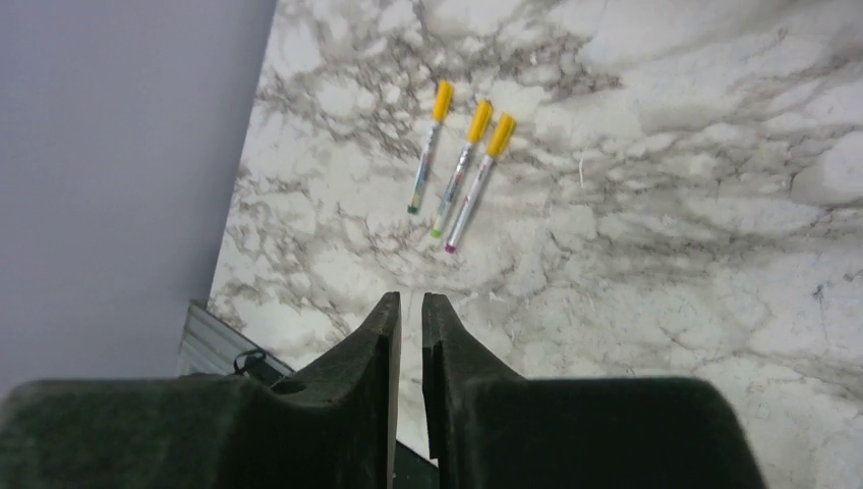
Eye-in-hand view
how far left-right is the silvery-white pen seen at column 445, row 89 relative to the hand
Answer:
Right 2.2cm.
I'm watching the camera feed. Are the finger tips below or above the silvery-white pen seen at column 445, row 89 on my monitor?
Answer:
Below.
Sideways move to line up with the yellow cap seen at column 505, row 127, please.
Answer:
Right 7.5cm.
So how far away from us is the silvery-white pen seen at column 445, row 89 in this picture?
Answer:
About 45.4cm.
